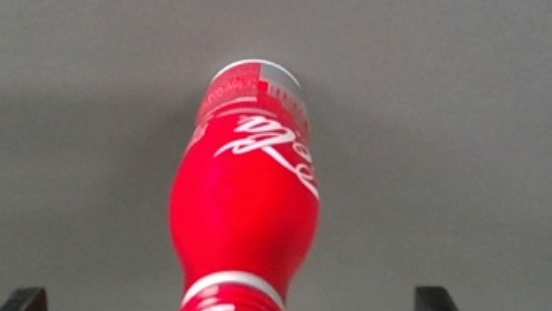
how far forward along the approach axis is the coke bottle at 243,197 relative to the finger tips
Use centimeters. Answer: About 3.0 centimeters.
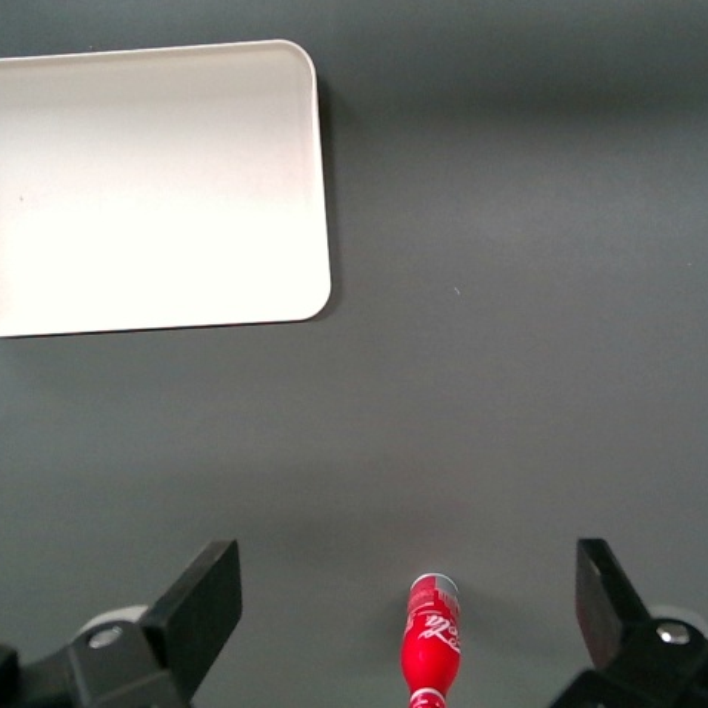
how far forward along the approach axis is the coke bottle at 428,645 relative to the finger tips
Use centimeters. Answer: About 29.9 centimeters.
